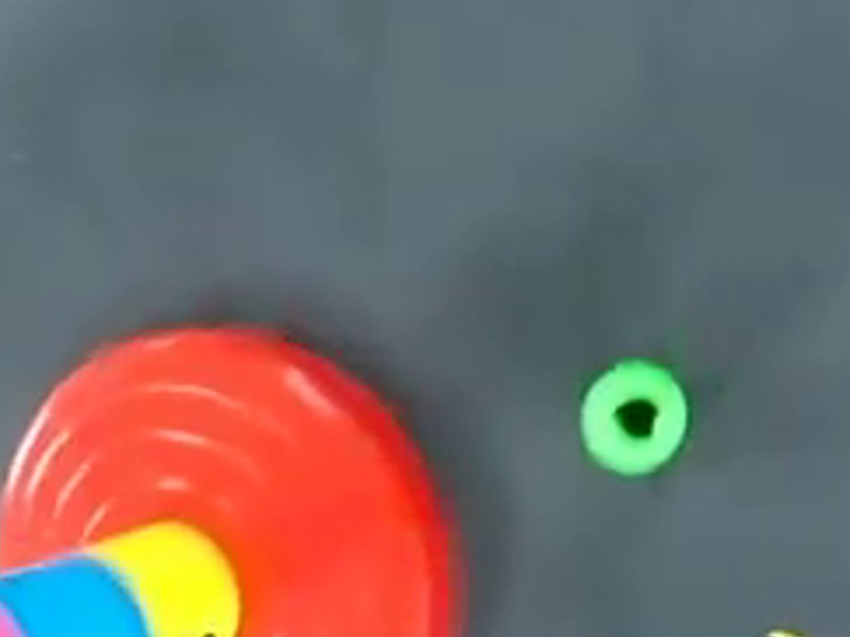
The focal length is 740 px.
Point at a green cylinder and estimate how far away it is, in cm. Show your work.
Pixel: (634, 418)
Endpoints: (634, 362), (634, 474)
Span in pixels = 474 − 362 = 112 px
True span ≈ 2.6 cm
Distance = focal length × true span ÷ span in pixels = 740 × 2.6 ÷ 112 = 17.2 cm
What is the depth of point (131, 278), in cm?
24.2
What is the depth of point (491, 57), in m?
0.233
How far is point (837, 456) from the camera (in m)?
0.216
